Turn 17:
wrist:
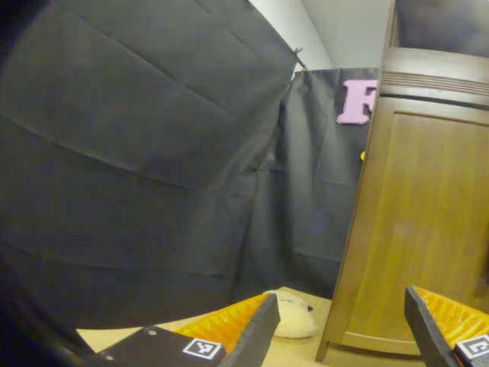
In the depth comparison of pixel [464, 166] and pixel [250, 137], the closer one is pixel [464, 166].
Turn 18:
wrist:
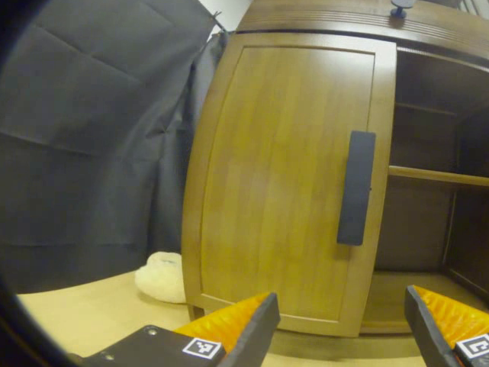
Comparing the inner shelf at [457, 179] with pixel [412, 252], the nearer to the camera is the inner shelf at [457, 179].
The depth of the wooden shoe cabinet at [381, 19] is 11 in.
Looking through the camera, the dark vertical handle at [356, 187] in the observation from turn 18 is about 10 in away.
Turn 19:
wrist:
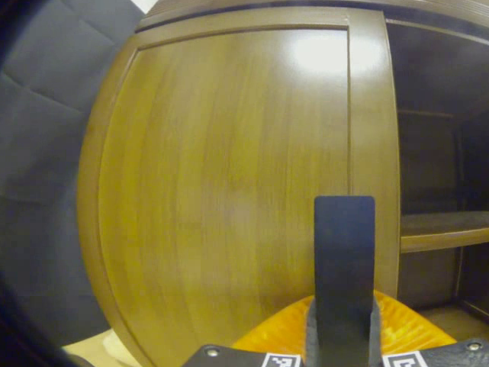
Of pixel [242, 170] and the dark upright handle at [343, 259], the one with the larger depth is pixel [242, 170].
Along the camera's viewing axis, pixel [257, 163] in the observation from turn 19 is 6 in out.
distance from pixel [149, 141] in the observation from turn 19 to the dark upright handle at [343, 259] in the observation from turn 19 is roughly 7 in
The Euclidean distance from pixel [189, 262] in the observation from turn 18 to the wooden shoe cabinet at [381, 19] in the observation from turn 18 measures 22 in.
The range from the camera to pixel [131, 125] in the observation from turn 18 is 37 in.
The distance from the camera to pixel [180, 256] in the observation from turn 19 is 7 in.
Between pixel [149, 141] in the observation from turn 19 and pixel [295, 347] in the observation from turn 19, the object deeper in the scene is pixel [149, 141] in the observation from turn 19.
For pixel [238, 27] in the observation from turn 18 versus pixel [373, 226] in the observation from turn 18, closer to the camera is pixel [373, 226] in the observation from turn 18.
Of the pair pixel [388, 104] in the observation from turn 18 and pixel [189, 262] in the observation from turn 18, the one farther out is pixel [189, 262] in the observation from turn 18.
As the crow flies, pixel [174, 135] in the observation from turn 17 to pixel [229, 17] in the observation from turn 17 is 29 in.
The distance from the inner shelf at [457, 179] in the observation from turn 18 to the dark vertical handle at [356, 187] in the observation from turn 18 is 6 in.
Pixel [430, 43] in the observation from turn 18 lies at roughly 9 in from the camera.
